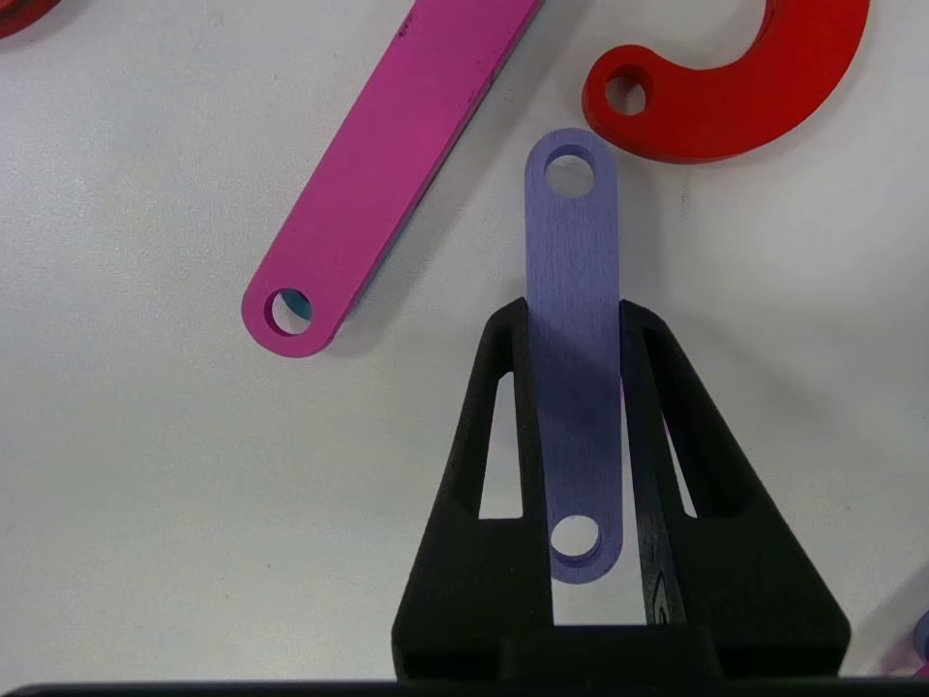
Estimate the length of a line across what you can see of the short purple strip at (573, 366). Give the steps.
Physical size ≈ 8.9 cm
Opposite edges: (571, 128), (575, 584)
Apparent size = sqrt((575 - 571)^2 + (584 - 128)^2) = 456 px
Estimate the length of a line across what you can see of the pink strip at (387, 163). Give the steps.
Physical size ≈ 2.1 cm
Opposite edges: (337, 132), (428, 189)
Apparent size = sqrt((428 - 337)^2 + (189 - 132)^2) = 107 px
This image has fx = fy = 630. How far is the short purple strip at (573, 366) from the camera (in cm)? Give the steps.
Distance from the camera = focal length * physical size / apparent size = 630 * 8.9 / 456 = 12.3 cm
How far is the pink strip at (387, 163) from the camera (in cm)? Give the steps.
Distance from the camera = focal length * physical size / apparent size = 630 * 2.1 / 107 = 12.4 cm
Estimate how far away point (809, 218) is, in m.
0.138
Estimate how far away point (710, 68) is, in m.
0.133
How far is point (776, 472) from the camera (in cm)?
14.6
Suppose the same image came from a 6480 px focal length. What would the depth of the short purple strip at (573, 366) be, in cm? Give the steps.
Distance from the camera = focal length * physical size / apparent size = 6480 * 8.9 / 456 = 126.5 cm
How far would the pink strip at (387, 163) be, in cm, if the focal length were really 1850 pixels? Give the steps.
Distance from the camera = focal length * physical size / apparent size = 1850 * 2.1 / 107 = 36.3 cm
